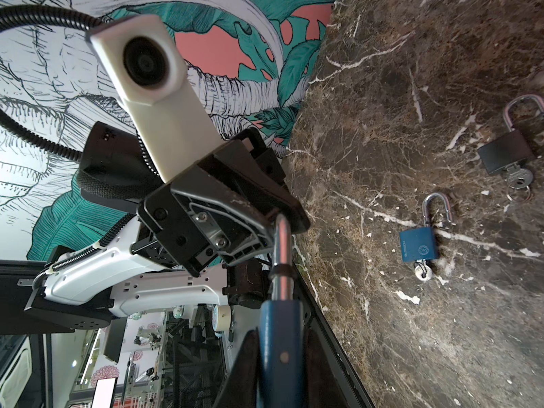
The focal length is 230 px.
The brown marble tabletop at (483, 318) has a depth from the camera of 20.5cm.
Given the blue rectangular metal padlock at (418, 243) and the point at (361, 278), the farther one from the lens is the point at (361, 278).
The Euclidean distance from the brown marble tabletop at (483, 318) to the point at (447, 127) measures 19.4cm.
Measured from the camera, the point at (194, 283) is 41.6cm away.
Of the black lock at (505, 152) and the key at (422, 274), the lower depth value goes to the black lock.
